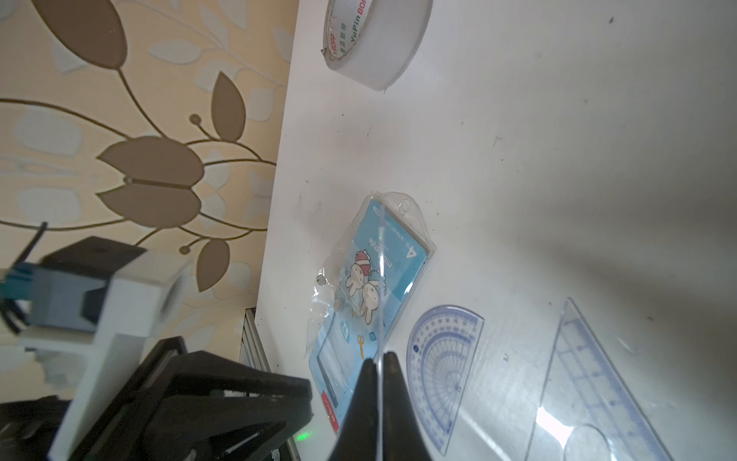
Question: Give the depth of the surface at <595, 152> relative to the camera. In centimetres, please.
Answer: 10.8cm

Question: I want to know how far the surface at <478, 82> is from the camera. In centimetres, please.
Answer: 15.7cm

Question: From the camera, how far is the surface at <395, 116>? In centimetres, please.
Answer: 22.4cm

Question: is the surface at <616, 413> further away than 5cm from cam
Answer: yes

